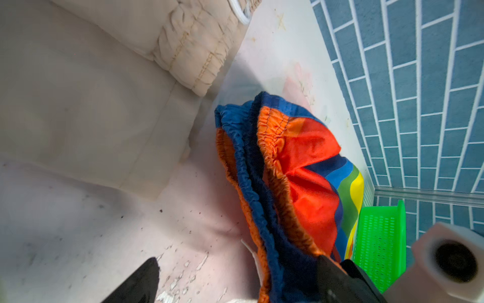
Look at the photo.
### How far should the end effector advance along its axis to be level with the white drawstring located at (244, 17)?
10.3 cm

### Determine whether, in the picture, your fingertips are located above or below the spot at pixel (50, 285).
above

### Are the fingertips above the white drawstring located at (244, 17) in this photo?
no

